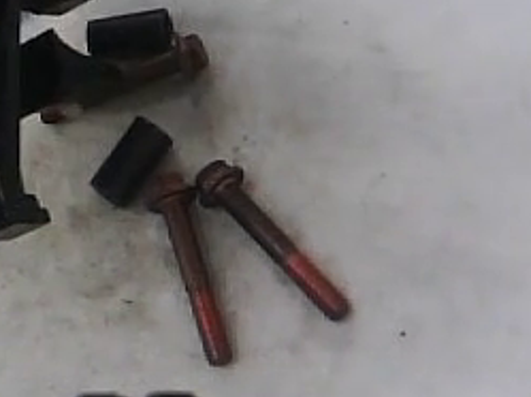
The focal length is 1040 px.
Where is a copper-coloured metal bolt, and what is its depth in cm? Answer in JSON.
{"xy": [216, 182], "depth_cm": 38.8}
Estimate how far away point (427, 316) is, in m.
0.357
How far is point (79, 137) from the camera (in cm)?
43.4
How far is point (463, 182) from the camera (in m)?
0.370
